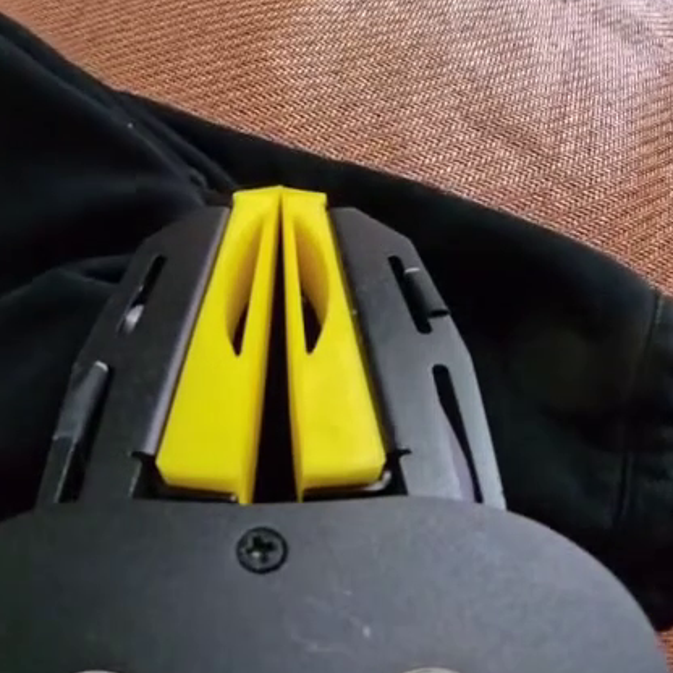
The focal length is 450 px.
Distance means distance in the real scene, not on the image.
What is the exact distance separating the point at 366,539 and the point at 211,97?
25.5cm

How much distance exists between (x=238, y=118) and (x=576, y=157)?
208 millimetres

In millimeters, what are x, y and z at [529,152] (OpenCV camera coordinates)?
(118, -102, 241)

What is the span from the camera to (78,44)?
234 millimetres

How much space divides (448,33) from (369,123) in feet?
0.35

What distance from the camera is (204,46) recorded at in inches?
9.51

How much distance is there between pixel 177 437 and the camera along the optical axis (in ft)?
0.23

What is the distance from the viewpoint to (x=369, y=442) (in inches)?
2.83

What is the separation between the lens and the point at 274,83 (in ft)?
0.79

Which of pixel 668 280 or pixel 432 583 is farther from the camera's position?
pixel 668 280

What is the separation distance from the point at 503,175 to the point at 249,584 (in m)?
0.24

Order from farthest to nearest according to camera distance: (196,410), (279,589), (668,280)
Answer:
(668,280) → (196,410) → (279,589)

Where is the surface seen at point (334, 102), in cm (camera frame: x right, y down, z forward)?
(0.0, -13.5, 24.0)

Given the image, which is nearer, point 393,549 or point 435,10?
point 393,549

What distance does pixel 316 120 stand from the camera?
9.30 inches

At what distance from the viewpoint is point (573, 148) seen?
0.798 ft

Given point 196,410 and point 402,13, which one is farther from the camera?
point 402,13

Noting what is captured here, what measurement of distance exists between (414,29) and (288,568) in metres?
0.32

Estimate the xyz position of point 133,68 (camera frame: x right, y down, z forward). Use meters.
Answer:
(-0.131, -0.165, 0.234)

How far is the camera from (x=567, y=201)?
0.770ft

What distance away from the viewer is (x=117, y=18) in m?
0.24

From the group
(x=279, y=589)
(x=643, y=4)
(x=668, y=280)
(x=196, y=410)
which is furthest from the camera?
(x=643, y=4)

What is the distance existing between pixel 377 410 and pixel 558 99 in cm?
27.8
